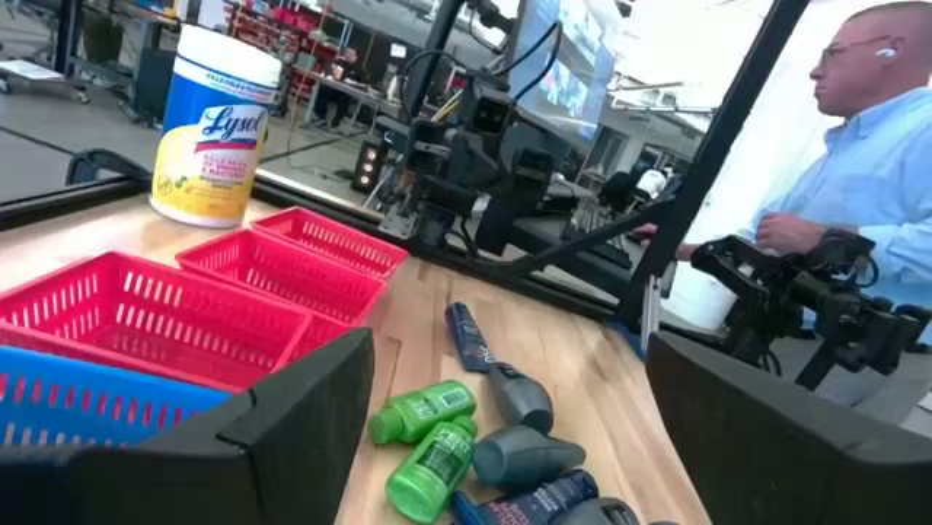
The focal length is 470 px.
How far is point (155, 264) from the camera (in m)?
0.333
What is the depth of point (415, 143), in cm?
60.6
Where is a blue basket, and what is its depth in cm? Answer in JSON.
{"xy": [73, 401], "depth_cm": 23.1}
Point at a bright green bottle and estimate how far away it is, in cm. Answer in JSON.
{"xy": [423, 483], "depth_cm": 27.0}
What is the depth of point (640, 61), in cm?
343.8
